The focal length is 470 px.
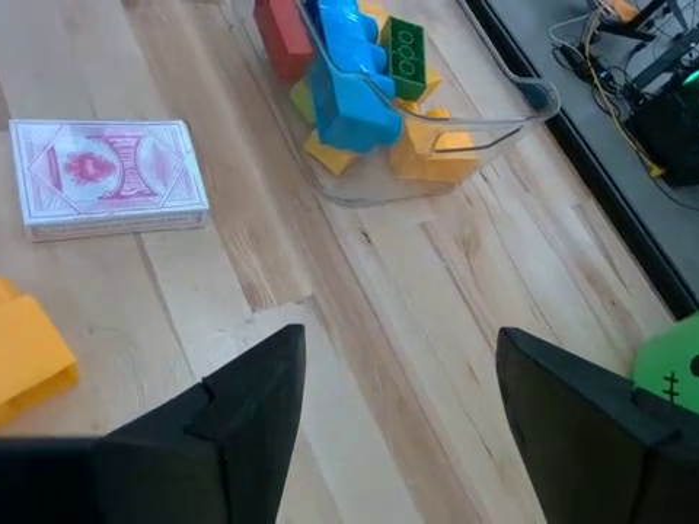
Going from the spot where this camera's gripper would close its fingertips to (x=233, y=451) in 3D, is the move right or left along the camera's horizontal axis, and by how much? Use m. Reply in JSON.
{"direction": "left", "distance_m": 0.028}

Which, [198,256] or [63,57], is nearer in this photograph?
[198,256]

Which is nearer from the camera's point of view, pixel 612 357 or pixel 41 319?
pixel 41 319

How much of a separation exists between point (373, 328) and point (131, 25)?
277mm

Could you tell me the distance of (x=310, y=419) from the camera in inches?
10.56

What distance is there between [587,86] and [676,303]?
2.702m

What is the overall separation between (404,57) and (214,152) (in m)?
0.165

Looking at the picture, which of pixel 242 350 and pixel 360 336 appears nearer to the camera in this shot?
pixel 242 350

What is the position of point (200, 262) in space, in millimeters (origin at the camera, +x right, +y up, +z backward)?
(-88, 0, -283)

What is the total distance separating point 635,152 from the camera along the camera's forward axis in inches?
101.97

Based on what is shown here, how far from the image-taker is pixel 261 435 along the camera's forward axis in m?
0.074

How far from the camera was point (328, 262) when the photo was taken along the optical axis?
1.055 ft

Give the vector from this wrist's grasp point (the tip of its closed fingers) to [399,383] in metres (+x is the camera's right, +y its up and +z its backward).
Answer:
(0.019, -0.059, -0.194)

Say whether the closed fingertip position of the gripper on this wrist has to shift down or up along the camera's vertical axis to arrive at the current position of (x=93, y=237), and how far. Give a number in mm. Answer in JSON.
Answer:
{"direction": "up", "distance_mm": 32}

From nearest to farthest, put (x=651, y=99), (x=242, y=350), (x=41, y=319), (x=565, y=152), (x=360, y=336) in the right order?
1. (x=41, y=319)
2. (x=242, y=350)
3. (x=360, y=336)
4. (x=565, y=152)
5. (x=651, y=99)

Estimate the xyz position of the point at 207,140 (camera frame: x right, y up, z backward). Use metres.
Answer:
(-0.097, 0.083, -0.325)

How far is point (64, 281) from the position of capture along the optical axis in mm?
248

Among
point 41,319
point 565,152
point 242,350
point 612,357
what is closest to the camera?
point 41,319

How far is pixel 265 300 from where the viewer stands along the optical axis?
290 mm

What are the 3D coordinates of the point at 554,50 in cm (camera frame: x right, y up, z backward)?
(120.2, 124.4, -274.9)

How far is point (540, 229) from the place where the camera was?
1.437ft

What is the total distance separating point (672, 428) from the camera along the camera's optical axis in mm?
61

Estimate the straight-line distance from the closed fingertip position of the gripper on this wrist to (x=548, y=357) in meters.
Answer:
0.032

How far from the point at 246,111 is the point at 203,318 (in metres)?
0.166

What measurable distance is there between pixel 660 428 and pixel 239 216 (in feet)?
0.909

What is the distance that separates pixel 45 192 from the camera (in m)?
0.246

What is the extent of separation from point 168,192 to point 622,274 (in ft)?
1.380
